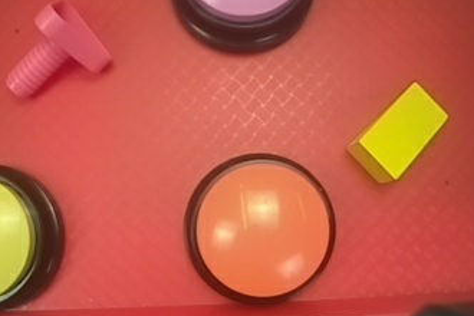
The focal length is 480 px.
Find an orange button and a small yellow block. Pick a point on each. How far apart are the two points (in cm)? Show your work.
Orange button: at (260, 227), depth ~ 25.1 cm
Small yellow block: at (400, 131), depth ~ 26.9 cm
Difference in the image plane ~ 9.7 cm
Depth difference = 26.9 - 25.1 = 1.8 cm
Distance = sqrt(difference in the image plane**2 + depth difference**2) = sqrt(9.7**2 + 1.8**2) = 9.9 cm
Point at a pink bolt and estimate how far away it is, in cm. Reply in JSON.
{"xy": [53, 46], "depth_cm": 26.8}
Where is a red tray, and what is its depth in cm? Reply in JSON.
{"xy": [124, 46], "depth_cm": 29.1}
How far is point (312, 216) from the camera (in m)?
0.253
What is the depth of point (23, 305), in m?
0.283
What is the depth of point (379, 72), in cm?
29.2
